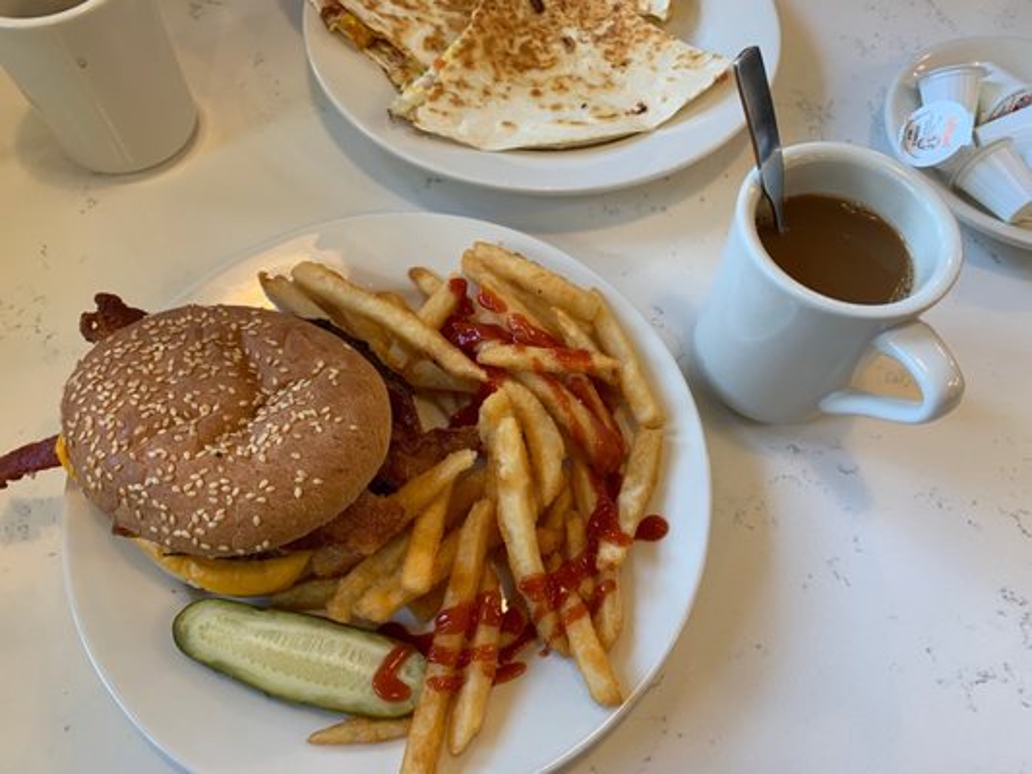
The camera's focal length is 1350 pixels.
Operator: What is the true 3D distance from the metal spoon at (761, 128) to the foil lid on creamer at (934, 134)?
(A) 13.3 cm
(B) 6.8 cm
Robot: (A)
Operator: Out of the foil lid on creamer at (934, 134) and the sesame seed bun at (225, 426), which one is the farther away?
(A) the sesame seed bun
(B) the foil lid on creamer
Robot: (B)
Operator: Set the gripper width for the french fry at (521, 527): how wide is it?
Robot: 1.2 cm
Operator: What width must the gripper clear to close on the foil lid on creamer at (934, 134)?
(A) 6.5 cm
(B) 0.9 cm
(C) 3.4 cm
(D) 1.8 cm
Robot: (C)
